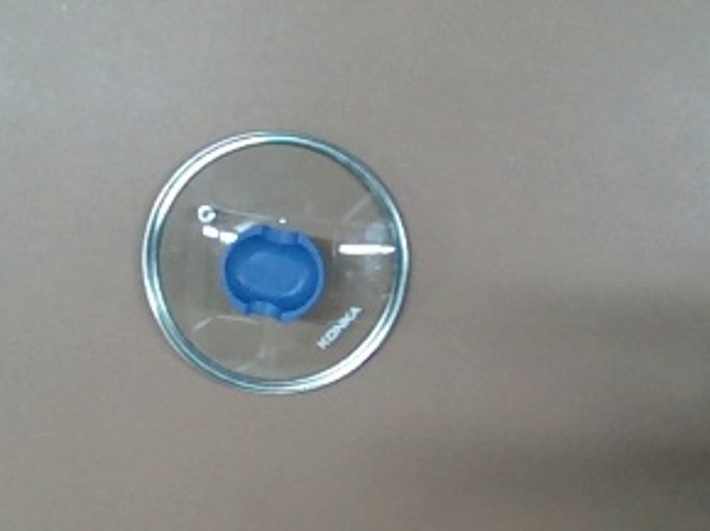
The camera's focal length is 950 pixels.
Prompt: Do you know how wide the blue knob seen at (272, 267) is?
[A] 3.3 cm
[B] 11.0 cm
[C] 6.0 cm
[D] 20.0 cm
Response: C

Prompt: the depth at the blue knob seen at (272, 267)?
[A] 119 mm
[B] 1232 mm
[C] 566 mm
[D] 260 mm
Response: C

